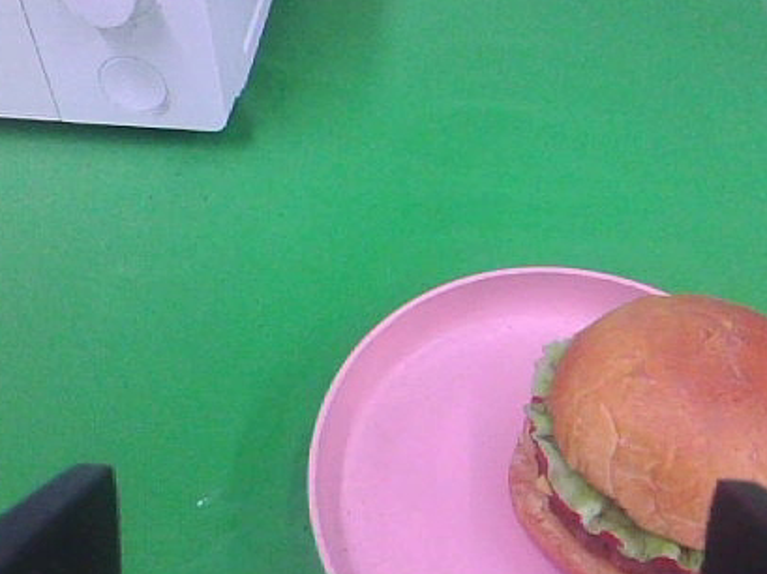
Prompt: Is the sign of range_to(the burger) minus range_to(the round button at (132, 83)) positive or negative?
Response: negative

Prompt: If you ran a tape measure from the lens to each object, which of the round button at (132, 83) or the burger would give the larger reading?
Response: the round button

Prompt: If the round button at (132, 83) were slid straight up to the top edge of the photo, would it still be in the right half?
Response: no

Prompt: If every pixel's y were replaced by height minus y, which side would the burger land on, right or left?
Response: right

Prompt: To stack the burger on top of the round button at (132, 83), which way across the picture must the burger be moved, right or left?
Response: left

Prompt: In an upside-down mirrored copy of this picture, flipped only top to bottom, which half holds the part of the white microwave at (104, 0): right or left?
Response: left

